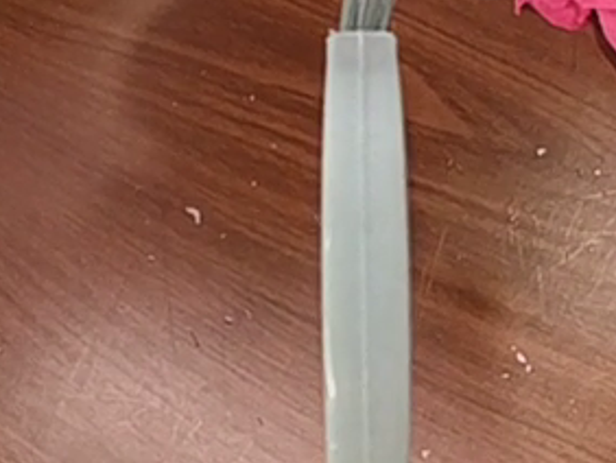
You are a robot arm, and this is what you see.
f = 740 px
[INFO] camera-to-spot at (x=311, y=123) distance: 29 cm
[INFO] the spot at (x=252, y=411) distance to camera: 29 cm
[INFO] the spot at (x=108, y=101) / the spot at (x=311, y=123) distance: 10 cm
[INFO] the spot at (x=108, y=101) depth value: 32 cm
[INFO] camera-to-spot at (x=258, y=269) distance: 29 cm
